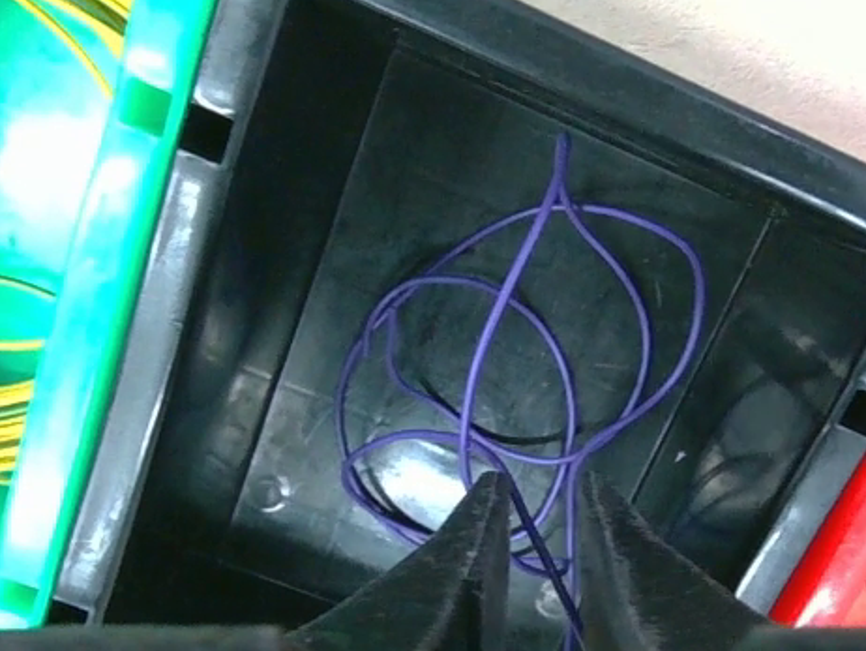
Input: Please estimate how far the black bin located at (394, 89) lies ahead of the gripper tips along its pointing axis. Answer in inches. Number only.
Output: 3.6
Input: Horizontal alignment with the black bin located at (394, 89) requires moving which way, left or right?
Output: left
